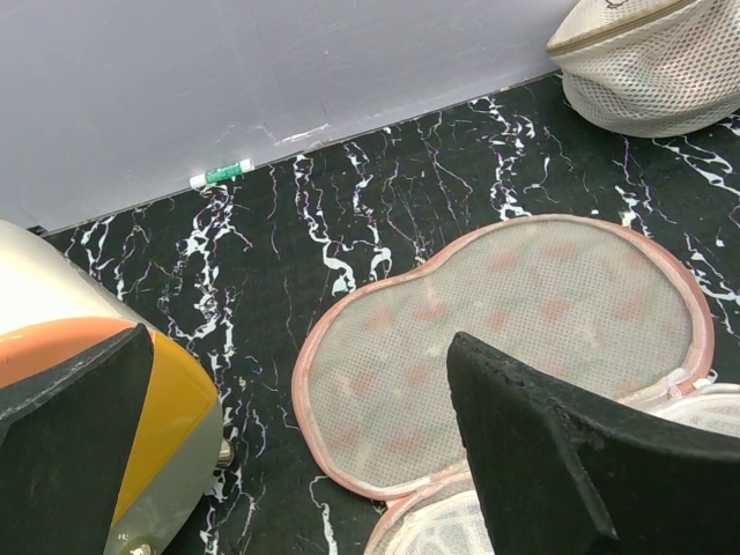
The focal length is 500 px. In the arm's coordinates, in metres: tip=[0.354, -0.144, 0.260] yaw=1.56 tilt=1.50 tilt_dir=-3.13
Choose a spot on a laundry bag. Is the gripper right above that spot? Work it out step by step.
Laundry bag: at (664, 60)
Where the gripper would land: (395, 507)
Offset right in the image ≈ 0.264 m
Offset up in the image ≈ 0.322 m
Image right, in the arm's axes = (cos(yaw), sin(yaw)) = (cos(1.56), sin(1.56)) = (0.011, 1.000)
Image up, in the arm's axes = (-sin(yaw), cos(yaw)) = (-1.000, 0.011)
Move = offset right × image right + offset up × image up = 0.264 × (0.011, 1.000) + 0.322 × (-1.000, 0.011) = (-0.319, 0.268) m
New position = tip + move = (0.354, -0.144) + (-0.319, 0.268) = (0.035, 0.124) m
Length of the move = √((-0.319)² + 0.268²) = 0.417 m
Lined up (within 0.02 m)? 0.417 ≥ 0.02, so no
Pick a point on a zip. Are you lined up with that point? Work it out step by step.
Zip: at (606, 34)
Where the gripper would land: (395, 507)
Offset right in the image ≈ 0.222 m
Offset up in the image ≈ 0.343 m
Image right, in the arm's axes = (cos(yaw), sin(yaw)) = (cos(1.56), sin(1.56)) = (0.011, 1.000)
Image up, in the arm's axes = (-sin(yaw), cos(yaw)) = (-1.000, 0.011)
Move = offset right × image right + offset up × image up = 0.222 × (0.011, 1.000) + 0.343 × (-1.000, 0.011) = (-0.341, 0.226) m
New position = tip + move = (0.354, -0.144) + (-0.341, 0.226) = (0.013, 0.082) m
Length of the move = √((-0.341)² + 0.226²) = 0.409 m
Lined up (within 0.02 m)? 0.409 ≥ 0.02, so no
